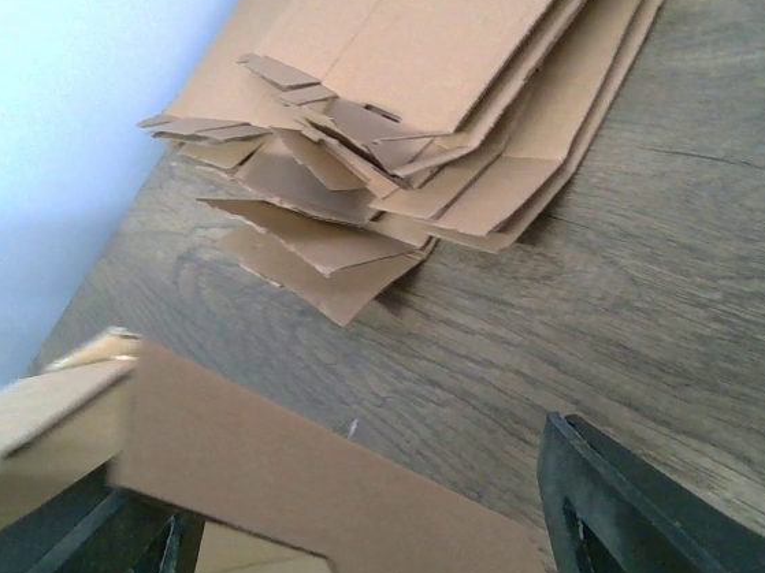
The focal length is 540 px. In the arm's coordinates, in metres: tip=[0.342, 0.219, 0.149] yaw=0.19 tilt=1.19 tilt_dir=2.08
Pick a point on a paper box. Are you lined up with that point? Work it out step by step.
Paper box: pixel (297, 505)
Going straight down, the gripper lands at: (619, 543)
Gap right in the picture ≈ -0.010 m
Gap up in the picture ≈ -0.010 m, ignoring height (the point only appears above the landing spot because of the viewpoint)
Picture right, in the arm's axes = (cos(yaw), sin(yaw)) = (cos(0.19), sin(0.19)) = (0.982, 0.189)
Picture up, in the arm's axes = (-sin(yaw), cos(yaw)) = (-0.189, 0.982)
Move = gap right * picture right + gap up * picture up = -0.010 * (0.982, 0.189) + (-0.010) * (-0.189, 0.982) = (-0.008, -0.012) m
Goal = tip + move = (0.342, 0.219) + (-0.008, -0.012) = (0.334, 0.207) m
Distance to move = sqrt((-0.008)^2 + (-0.012)^2) = 0.014 m
Lined up (within 0.02 m)? 0.014 < 0.02, so yes
